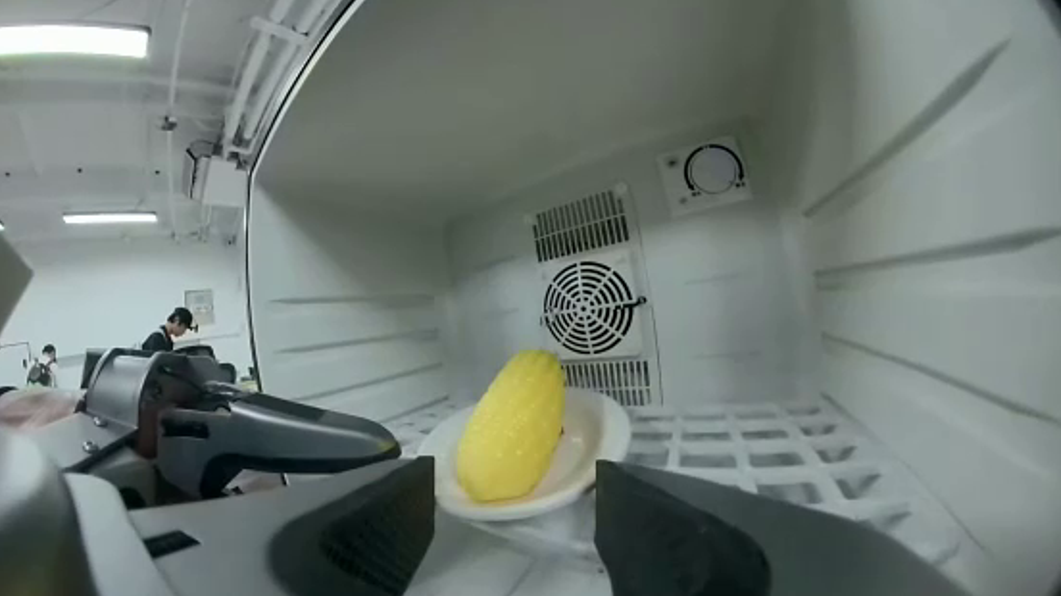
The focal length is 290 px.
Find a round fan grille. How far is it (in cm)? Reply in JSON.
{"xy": [589, 300], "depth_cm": 24.7}
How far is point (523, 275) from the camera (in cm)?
28.6
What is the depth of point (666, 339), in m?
0.217
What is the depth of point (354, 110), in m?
0.147
